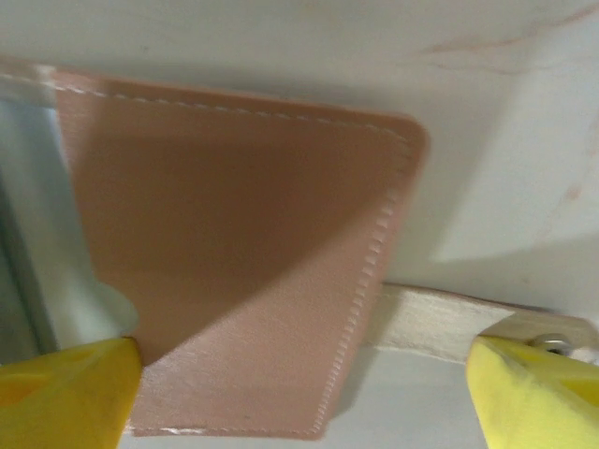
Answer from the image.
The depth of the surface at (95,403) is 8 centimeters.
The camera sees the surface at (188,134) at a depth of 6 centimeters.
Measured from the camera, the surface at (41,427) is 6 centimeters away.
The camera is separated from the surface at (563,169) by 7 centimeters.
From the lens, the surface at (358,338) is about 9 centimeters away.
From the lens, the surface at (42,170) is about 7 centimeters away.
